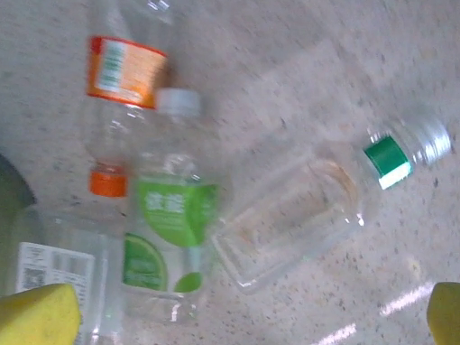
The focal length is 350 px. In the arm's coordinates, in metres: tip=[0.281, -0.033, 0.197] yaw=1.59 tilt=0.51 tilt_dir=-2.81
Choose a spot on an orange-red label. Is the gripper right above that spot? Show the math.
Orange-red label: pixel (128, 70)
Where the gripper would land: (292, 220)
Error right in the image ≈ -0.103 m
Error up in the image ≈ 0.106 m
Image right, in the arm's axes = (cos(yaw), sin(yaw)) = (cos(1.59), sin(1.59)) = (-0.019, 1.000)
Image up, in the arm's axes = (-sin(yaw), cos(yaw)) = (-1.000, -0.019)
Move = error right * image right + error up * image up = -0.103 * (-0.019, 1.000) + 0.106 * (-1.000, -0.019) = (-0.104, -0.105) m
Target = tip + move = (0.281, -0.033) + (-0.104, -0.105) = (0.177, -0.138) m
Distance to move = sqrt((-0.104)^2 + (-0.105)^2) = 0.148 m
Lined up (within 0.02 m)? 0.148 >= 0.02, so no
